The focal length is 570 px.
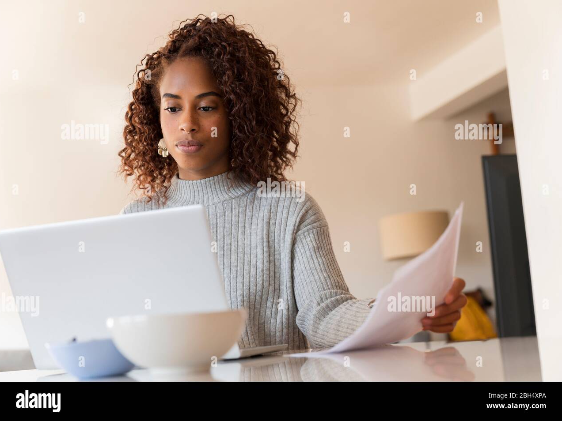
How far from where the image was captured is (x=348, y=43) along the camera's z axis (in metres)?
3.94

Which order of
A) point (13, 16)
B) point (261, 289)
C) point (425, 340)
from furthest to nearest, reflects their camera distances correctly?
1. point (425, 340)
2. point (13, 16)
3. point (261, 289)

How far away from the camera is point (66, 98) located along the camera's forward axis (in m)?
4.35

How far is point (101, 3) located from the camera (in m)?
3.31

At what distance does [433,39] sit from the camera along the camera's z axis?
13.0 ft

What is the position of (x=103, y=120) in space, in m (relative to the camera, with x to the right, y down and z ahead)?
(-1.38, -0.70, 4.40)

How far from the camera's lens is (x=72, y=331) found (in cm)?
81

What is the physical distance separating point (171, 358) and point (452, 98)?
4075 mm

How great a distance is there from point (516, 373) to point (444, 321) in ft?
1.00

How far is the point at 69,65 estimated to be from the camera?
400cm

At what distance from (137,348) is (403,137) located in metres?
4.47

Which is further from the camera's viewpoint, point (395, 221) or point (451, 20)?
point (395, 221)

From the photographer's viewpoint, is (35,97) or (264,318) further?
(35,97)

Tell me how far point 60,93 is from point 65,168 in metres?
0.58

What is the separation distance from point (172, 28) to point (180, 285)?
319 centimetres

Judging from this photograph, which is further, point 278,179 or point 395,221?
point 395,221

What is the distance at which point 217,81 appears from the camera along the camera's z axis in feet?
4.78

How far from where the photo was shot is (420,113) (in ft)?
15.7

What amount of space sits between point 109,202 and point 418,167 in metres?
2.53

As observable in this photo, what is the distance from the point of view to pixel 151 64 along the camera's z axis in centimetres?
161

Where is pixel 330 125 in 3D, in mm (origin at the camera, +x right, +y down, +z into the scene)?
(412, -714, 4758)

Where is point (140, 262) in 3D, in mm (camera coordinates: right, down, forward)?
(-188, 69, 759)

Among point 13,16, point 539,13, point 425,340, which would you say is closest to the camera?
point 539,13
